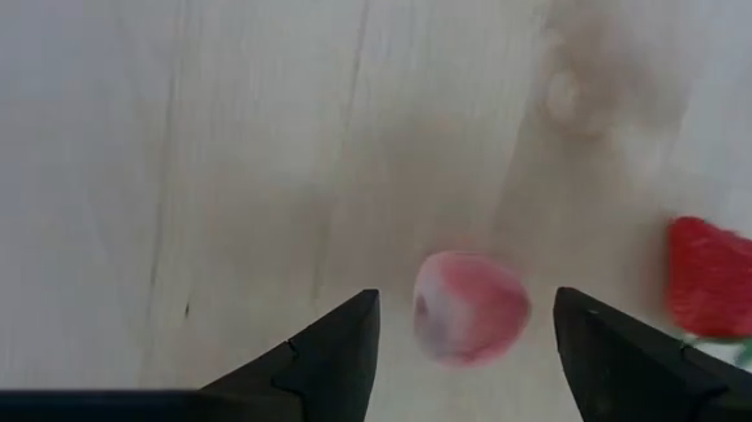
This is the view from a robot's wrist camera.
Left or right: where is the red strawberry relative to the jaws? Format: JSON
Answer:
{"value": "right"}
